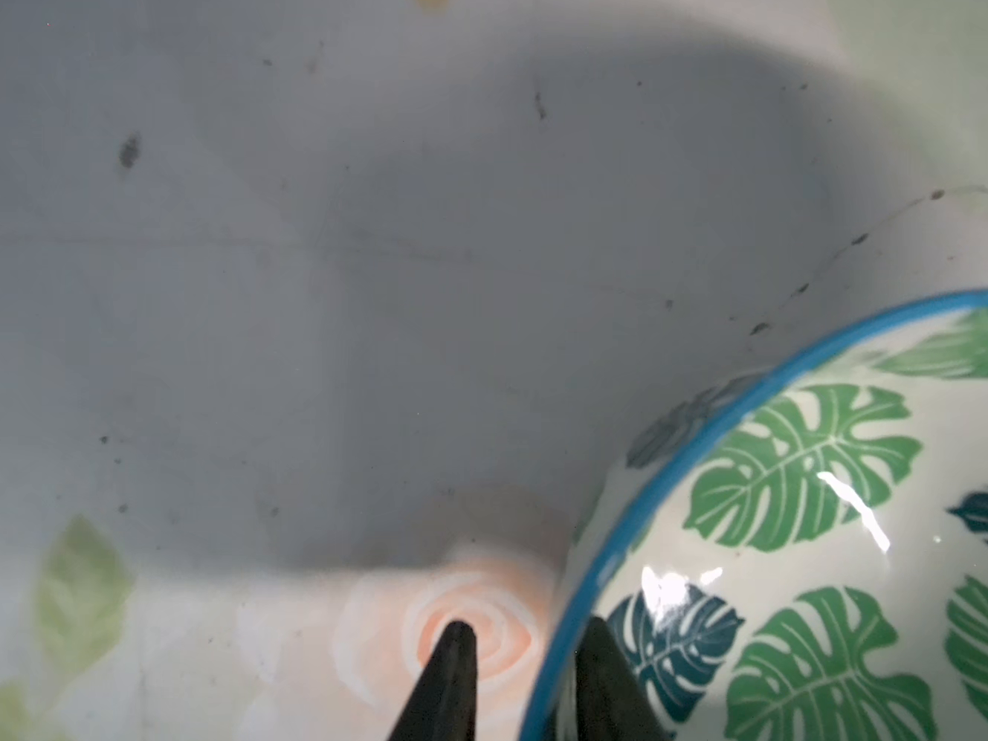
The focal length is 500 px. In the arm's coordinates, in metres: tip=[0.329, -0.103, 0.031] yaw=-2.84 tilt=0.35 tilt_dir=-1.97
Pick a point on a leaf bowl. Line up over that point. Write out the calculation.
Leaf bowl: at (915, 548)
Spot straight below the gripper: (510, 561)
Offset right in the image ≈ 0.105 m
Offset up in the image ≈ -0.007 m (measured parallel to the ground, though from here the point appears above the landing spot)
Image right, in the arm's axes = (cos(yaw), sin(yaw)) = (cos(-2.84), sin(-2.84)) = (-0.955, -0.297)
Image up, in the arm's axes = (-sin(yaw), cos(yaw)) = (0.297, -0.955)
Move = offset right · image right + offset up · image up = 0.105 · (-0.955, -0.297) + (-0.007) · (0.297, -0.955) = (-0.102, -0.024) m
Goal = tip + move = (0.329, -0.103) + (-0.102, -0.024) = (0.227, -0.127) m
Distance to move = √((-0.102)² + (-0.024)²) = 0.105 m
Already lined up (within 0.02 m)? 0.105 ≥ 0.02, so no
